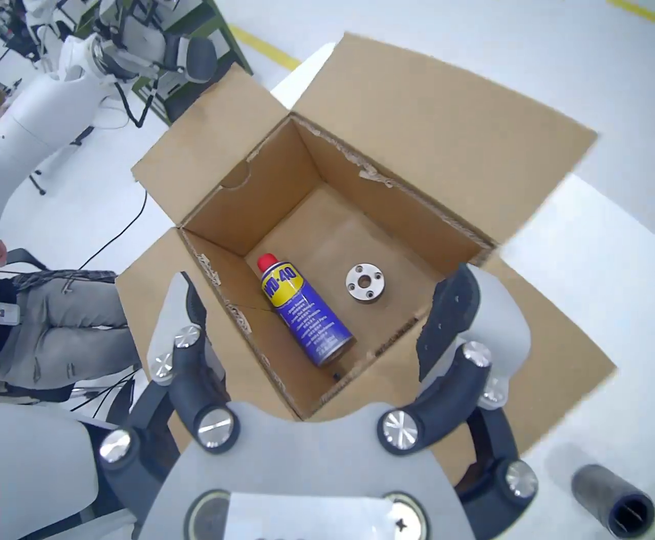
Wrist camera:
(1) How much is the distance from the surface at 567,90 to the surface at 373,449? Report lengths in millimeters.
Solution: 1678 mm
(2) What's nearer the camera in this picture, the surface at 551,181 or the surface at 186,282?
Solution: the surface at 186,282
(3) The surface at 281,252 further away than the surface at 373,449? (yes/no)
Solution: yes
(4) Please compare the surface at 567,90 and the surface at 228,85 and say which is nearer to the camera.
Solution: the surface at 228,85
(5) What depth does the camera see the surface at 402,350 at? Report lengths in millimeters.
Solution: 206 mm
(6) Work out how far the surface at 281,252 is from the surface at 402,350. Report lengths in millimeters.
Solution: 303 mm
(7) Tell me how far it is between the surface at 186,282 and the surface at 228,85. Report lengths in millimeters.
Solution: 373 mm
